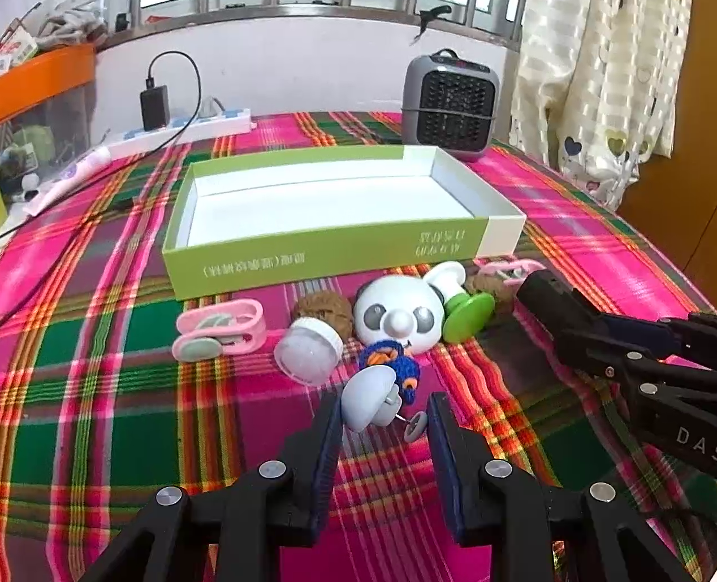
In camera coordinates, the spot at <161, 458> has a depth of 12 centimeters.
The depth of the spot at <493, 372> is 17 centimeters.
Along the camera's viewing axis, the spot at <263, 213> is 27 centimeters out.
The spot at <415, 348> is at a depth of 17 centimeters.
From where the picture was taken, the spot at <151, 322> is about 18 centimeters away.
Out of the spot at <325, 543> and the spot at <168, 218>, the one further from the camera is the spot at <168, 218>.
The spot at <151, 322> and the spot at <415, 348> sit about 15 centimeters from each other.
